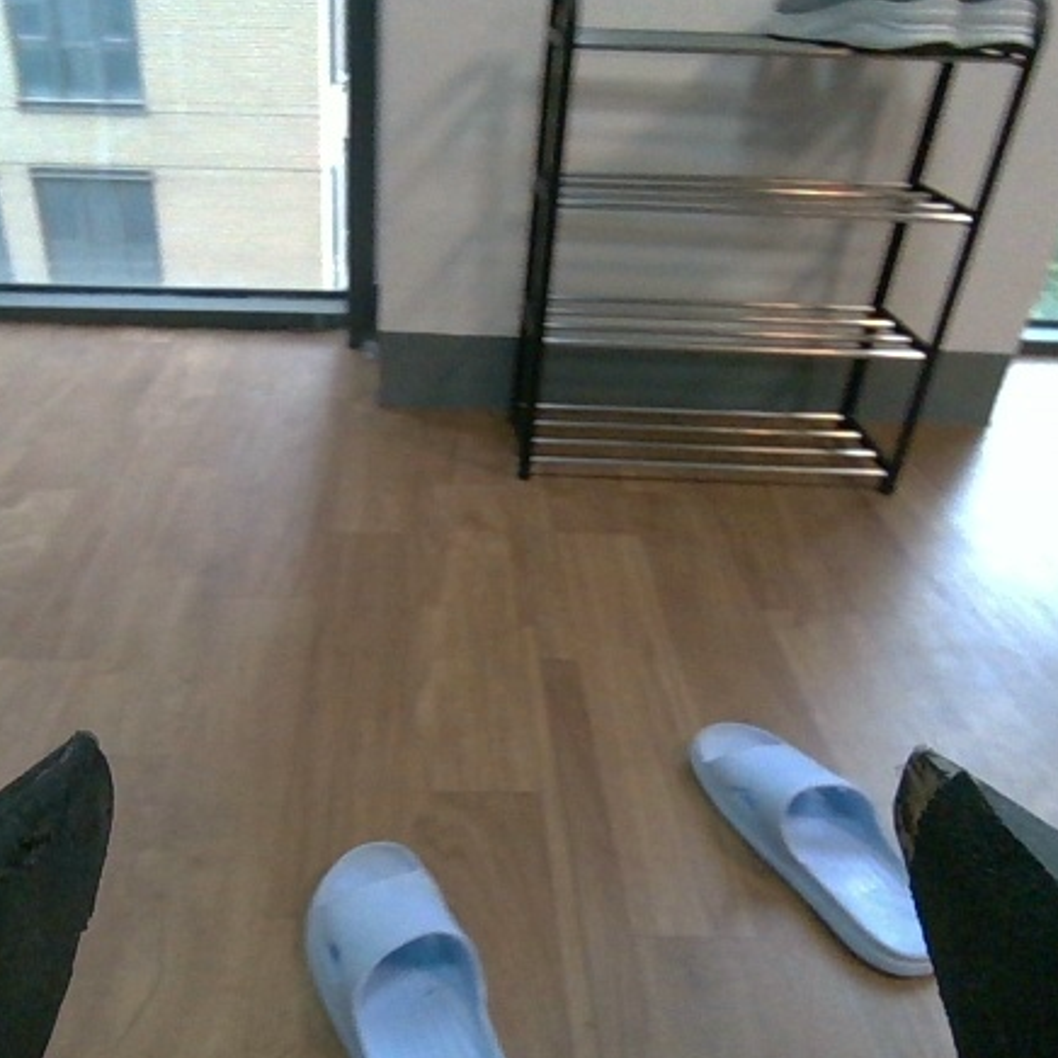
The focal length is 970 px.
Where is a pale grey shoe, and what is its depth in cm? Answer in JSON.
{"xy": [860, 8], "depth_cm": 97.4}
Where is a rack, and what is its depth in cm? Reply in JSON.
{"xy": [865, 323], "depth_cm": 131.2}
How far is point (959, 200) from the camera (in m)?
1.21
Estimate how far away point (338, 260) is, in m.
1.78
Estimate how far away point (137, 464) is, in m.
1.27
